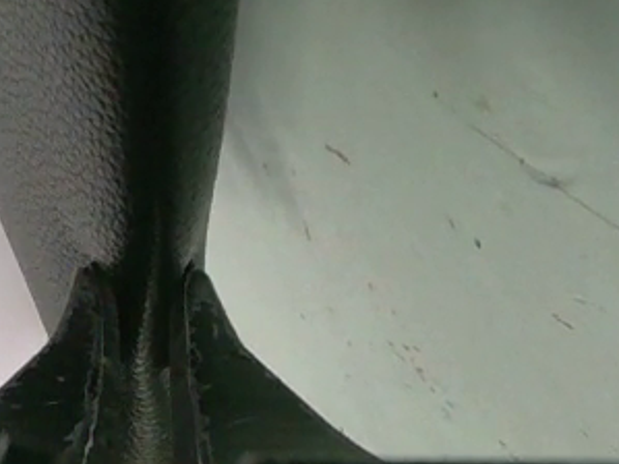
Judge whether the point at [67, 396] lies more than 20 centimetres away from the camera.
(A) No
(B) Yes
(A)
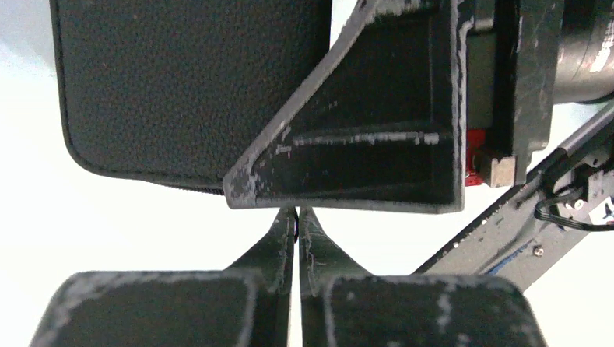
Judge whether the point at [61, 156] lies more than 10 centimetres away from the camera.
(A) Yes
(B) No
(A)
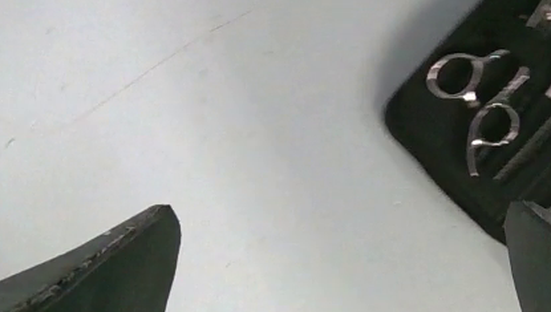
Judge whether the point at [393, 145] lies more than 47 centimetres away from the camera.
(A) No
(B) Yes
(A)
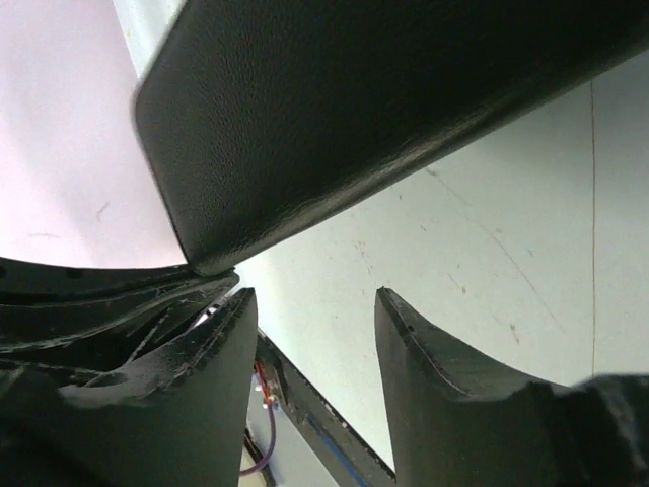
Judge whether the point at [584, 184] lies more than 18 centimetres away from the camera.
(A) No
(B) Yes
(A)
